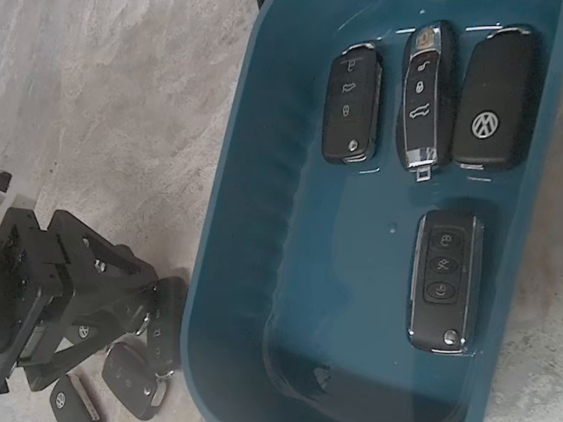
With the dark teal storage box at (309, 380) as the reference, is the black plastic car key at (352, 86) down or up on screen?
Up
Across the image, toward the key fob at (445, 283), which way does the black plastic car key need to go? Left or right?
Right
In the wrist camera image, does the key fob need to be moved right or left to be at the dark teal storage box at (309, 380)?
Left
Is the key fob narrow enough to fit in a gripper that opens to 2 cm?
No
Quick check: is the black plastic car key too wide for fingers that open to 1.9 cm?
Yes
